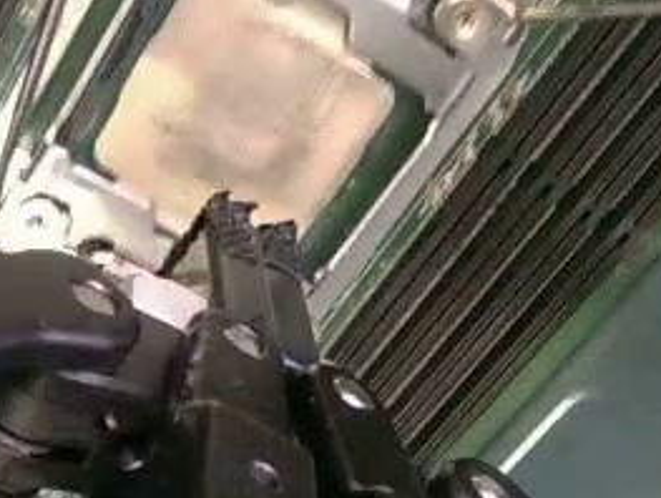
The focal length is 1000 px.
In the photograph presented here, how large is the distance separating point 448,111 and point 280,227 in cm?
4.4

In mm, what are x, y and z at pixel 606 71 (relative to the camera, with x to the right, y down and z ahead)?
(49, -32, 194)

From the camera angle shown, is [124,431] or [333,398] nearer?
[124,431]

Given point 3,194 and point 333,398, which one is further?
point 3,194

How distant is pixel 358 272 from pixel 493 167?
0.106ft

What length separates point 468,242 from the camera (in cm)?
20.4

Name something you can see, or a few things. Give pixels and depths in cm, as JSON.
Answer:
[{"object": "cpu", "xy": [234, 101], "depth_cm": 17.6}]

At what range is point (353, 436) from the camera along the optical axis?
0.12 meters

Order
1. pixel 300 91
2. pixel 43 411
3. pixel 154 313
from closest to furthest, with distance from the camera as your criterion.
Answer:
pixel 43 411
pixel 154 313
pixel 300 91

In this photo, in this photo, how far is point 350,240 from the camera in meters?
0.20

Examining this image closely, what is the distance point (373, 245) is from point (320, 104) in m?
0.03

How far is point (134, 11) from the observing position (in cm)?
16.9

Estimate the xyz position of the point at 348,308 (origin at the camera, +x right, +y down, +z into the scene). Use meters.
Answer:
(0.003, 0.012, 0.205)

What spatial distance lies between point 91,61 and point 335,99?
1.69 inches

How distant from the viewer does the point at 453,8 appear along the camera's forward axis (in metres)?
0.18

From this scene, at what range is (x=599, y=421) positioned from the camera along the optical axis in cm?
21.0

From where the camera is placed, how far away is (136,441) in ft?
0.36

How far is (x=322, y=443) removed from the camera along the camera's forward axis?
0.382ft
